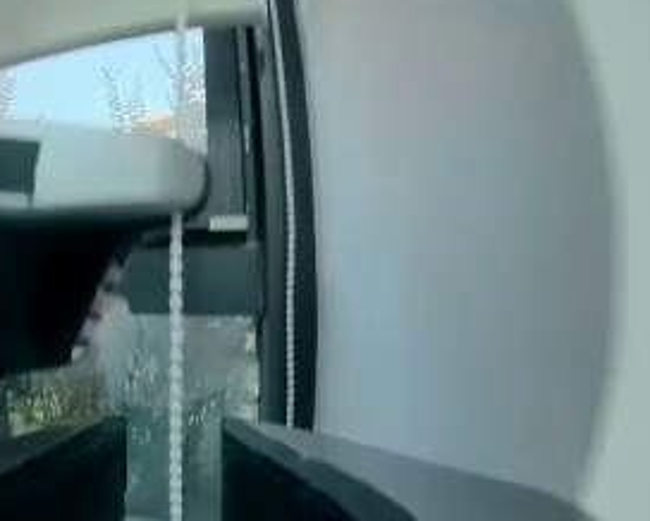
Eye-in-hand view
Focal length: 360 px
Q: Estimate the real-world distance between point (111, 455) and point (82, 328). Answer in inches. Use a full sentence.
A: Point (111, 455) and point (82, 328) are 2.6in apart.
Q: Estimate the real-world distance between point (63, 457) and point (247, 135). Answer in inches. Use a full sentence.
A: Point (63, 457) and point (247, 135) are 11.2in apart.
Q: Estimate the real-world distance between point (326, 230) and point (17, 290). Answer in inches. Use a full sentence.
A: Point (326, 230) and point (17, 290) are 7.7in apart.
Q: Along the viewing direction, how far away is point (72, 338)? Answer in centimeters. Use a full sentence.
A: The estimated depth of point (72, 338) from the camera is 12.2cm.
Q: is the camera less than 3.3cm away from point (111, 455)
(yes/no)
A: no
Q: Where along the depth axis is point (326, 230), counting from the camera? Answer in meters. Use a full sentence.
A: The range from the camera to point (326, 230) is 0.258m.
